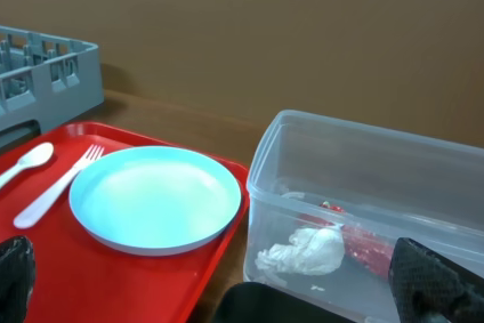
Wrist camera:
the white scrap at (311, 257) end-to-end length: 6.2 centimeters
